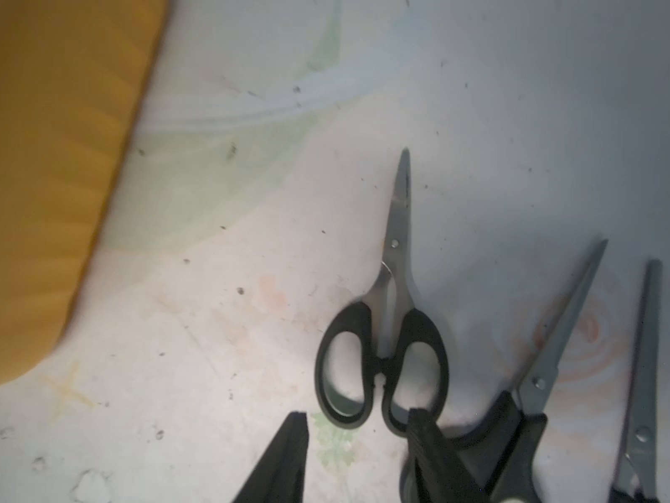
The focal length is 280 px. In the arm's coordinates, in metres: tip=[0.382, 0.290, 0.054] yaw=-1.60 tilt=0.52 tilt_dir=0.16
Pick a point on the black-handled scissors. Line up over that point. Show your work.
Black-handled scissors: at (359, 318)
Where the gripper would land: (358, 378)
Gap right in the image ≈ 0.000 m
Gap up in the image ≈ 0.026 m
Image right, in the arm's axes = (cos(yaw), sin(yaw)) = (cos(-1.60), sin(-1.60)) = (-0.029, -1.000)
Image up, in the arm's axes = (-sin(yaw), cos(yaw)) = (1.000, -0.029)
Move = gap right * image right + gap up * image up = 0.000 * (-0.029, -1.000) + 0.026 * (1.000, -0.029) = (0.026, -0.001) m
Target = tip + move = (0.382, 0.290) + (0.026, -0.001) = (0.408, 0.289) m
Length of the move = sqrt(0.026^2 + (-0.001)^2) = 0.026 m
Lined up before moving (within 0.02 m)? 0.026 >= 0.02, so no
